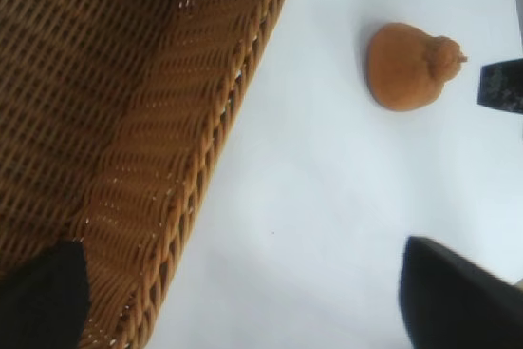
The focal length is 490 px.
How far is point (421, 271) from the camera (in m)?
0.111
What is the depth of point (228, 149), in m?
0.379
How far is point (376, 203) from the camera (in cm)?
47.3
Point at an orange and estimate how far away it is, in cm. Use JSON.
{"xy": [409, 64], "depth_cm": 43.9}
